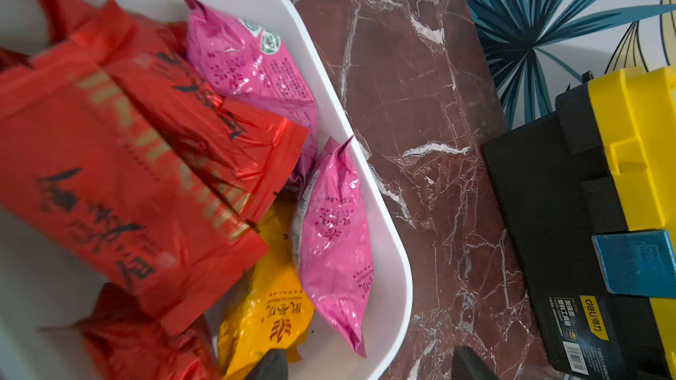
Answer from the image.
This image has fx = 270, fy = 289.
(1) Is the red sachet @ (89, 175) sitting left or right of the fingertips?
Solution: Left
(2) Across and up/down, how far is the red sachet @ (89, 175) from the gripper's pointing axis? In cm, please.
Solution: 10.6 centimetres left, 5.2 centimetres up
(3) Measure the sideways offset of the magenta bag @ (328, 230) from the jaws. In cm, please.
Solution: 2.1 centimetres left
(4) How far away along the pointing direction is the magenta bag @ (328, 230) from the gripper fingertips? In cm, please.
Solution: Roughly 5.8 centimetres
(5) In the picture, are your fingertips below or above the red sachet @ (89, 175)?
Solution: Below
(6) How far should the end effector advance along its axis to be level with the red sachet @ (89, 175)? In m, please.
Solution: Roughly 0.033 metres
